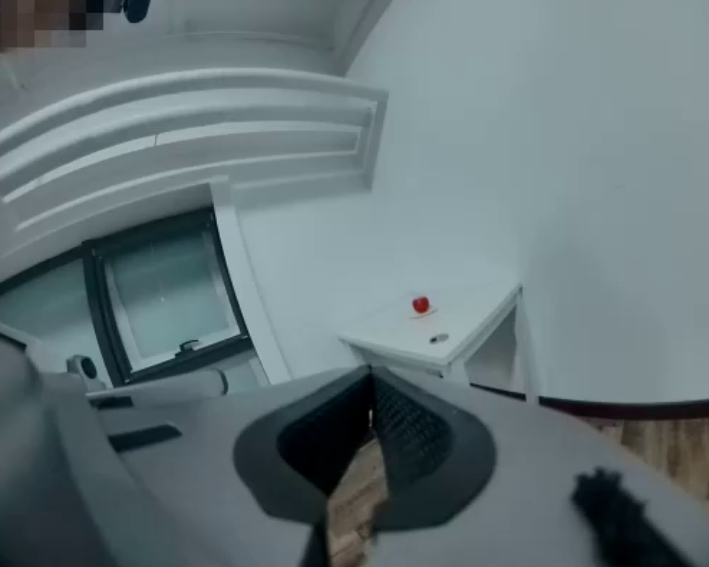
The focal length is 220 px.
Tell me how far into the scene the apple at column 419, row 306 sits, measured from the camera. Tell me briefly. -> The apple at column 419, row 306 sits about 96.2 cm away.
Is distance camera to the spot at pixel column 292, row 335 smaller than 300 cm? Answer yes or no. -> Yes
What is the direct line distance between the apple at column 419, row 306 and the spot at pixel column 292, row 335? Tell me briefly. -> Around 68.5 cm, point to point.
What's the distance between the spot at pixel column 249, row 85 and the spot at pixel column 263, row 137? Tell me briefly. -> Somewhere around 40.2 cm.
Could you figure out which of the spot at pixel column 249, row 85 and the spot at pixel column 263, row 137 is farther away? Tell me briefly. -> Looks like the spot at pixel column 263, row 137.
